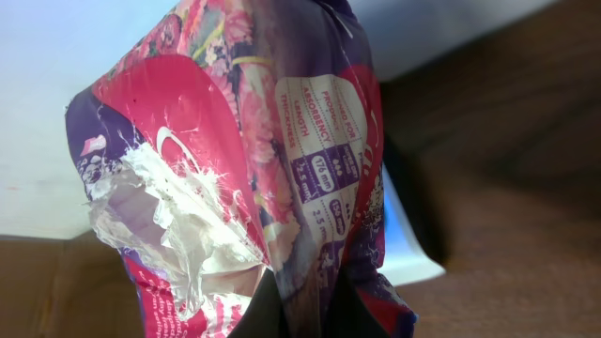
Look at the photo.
**Question:** Can you tell how far the spot at pixel (501, 156) is from the camera? In inches, please. Round it. Number only.
**Answer:** 8

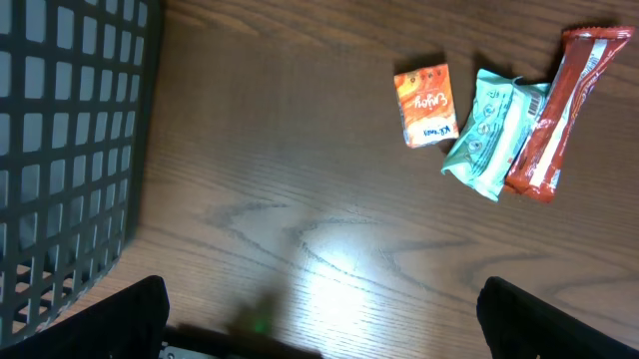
**Question:** Can you tell how far the spot at pixel (95, 309) is from the camera? In inches, please. Round it. Number only.
**Answer:** 3

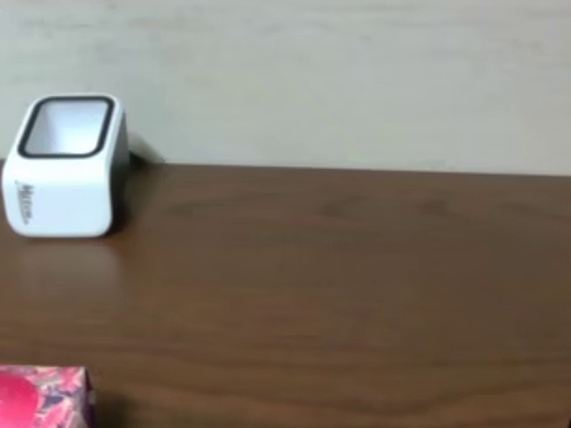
**Question:** Can you tell how far the spot at pixel (507, 126) is from the camera? In inches, please. Round it. Number only.
**Answer:** 23

